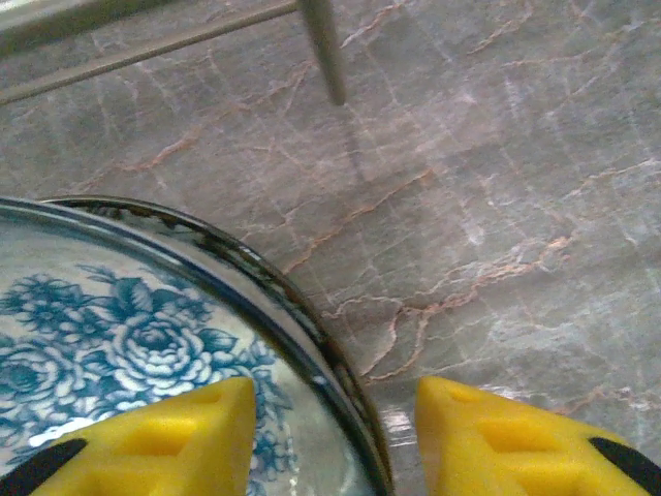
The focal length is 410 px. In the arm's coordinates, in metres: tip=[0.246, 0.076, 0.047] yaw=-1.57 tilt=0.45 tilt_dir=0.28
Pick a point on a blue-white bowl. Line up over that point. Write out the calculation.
Blue-white bowl: at (124, 331)
Where the gripper would land: (351, 353)
Offset right in the image ~ -0.053 m
Offset up in the image ~ 0.014 m
Image right, in the arm's axes = (cos(yaw), sin(yaw)) = (cos(-1.57), sin(-1.57)) = (0.001, -1.000)
Image up, in the arm's axes = (-sin(yaw), cos(yaw)) = (1.000, 0.001)
Move = offset right * image right + offset up * image up = -0.053 * (0.001, -1.000) + 0.014 * (1.000, 0.001) = (0.014, 0.053) m
Goal = tip + move = (0.246, 0.076) + (0.014, 0.053) = (0.260, 0.129) m
Distance to move = sqrt(0.014**2 + 0.053**2) = 0.055 m
Already lined up (within 0.02 m)? 0.055 >= 0.02, so no
